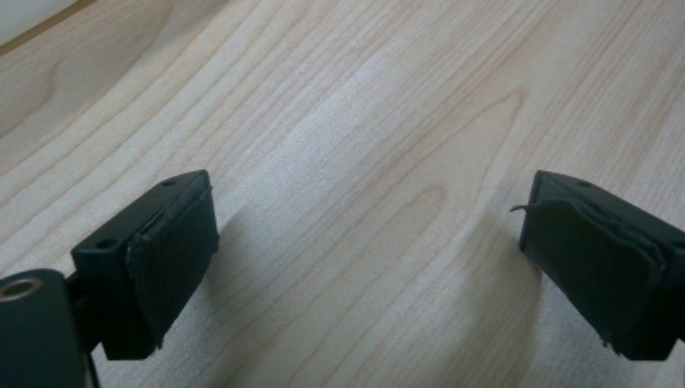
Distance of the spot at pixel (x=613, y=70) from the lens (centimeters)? Roughly 12.4cm.
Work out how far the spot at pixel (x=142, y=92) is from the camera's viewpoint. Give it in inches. Around 4.7in.
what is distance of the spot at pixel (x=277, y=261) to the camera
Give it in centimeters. About 9.8cm.
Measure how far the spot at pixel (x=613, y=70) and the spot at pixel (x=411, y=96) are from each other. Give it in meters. Somewhere around 0.074m.
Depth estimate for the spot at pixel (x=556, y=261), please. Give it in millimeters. About 78mm.
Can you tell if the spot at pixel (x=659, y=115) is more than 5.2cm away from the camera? yes
